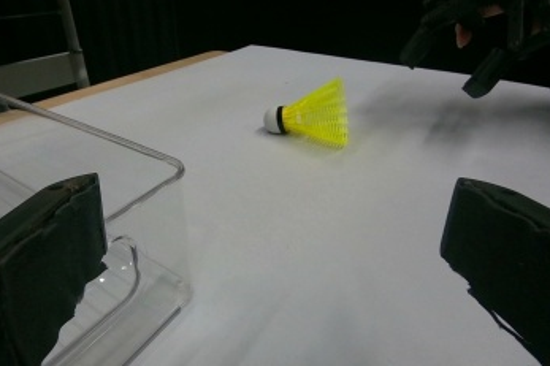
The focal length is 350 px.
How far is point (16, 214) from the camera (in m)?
0.07
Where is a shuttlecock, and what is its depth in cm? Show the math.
Position in the image: (313, 114)
Endpoints: (267, 113), (346, 113)
Apparent size = 346 - 267 = 79 px
True size: about 7.6 cm
Depth = focal length * true size / apparent size = 350 * 7.6 / 79 = 33.7 cm
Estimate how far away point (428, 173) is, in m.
0.29
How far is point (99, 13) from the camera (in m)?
1.25
